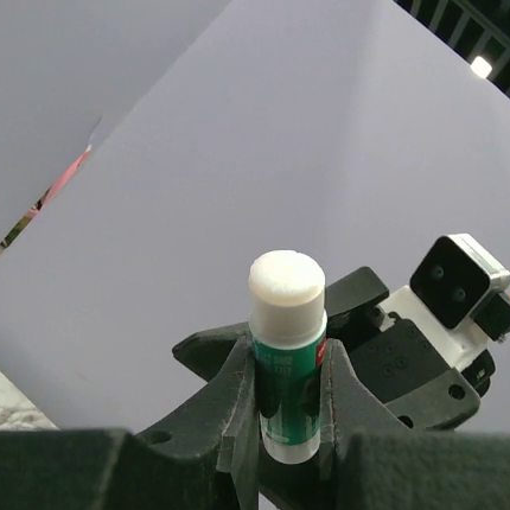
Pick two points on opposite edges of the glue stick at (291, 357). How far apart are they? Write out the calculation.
Physical span ≈ 1.7 cm
Opposite edges: (255, 357), (322, 357)
Apparent span = 322 - 255 = 67 px
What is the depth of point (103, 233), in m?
0.833
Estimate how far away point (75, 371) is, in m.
0.832
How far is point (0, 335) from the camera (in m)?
0.845
